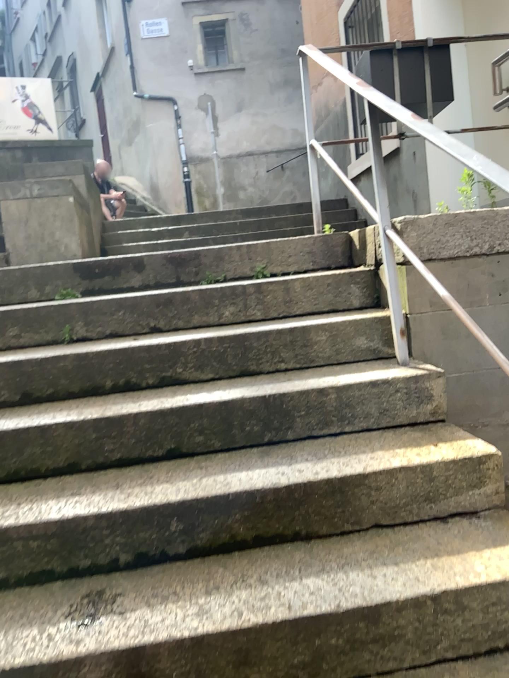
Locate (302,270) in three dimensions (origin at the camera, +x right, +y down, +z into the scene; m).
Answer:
(0.22, -0.28, 2.60)

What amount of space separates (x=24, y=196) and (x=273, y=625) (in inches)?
141

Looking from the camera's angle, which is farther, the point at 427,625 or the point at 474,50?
the point at 474,50

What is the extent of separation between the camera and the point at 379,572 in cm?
130

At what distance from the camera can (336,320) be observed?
213 cm

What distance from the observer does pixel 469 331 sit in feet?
5.15

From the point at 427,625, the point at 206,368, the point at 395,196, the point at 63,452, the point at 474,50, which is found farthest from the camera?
the point at 395,196

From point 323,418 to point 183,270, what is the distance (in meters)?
1.16

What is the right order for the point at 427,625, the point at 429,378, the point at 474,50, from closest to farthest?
the point at 427,625 < the point at 429,378 < the point at 474,50

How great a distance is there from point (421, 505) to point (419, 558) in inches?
8.1

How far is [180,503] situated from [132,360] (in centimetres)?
71

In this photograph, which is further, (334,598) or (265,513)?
(265,513)

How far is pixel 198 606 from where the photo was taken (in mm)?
1242

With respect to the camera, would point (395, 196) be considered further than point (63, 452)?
Yes

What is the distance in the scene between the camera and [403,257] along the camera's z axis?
1.92 m

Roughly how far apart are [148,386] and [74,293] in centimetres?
79

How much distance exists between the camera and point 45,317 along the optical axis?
90.4 inches

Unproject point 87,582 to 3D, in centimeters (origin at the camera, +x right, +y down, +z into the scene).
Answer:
(-41, 63, 142)

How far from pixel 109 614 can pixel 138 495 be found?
32cm

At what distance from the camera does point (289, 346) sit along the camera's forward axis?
2094 millimetres

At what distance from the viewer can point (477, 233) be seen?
2.10 m

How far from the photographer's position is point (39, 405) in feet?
6.28

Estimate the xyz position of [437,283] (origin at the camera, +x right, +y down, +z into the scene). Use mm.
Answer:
(594, -156, 1834)
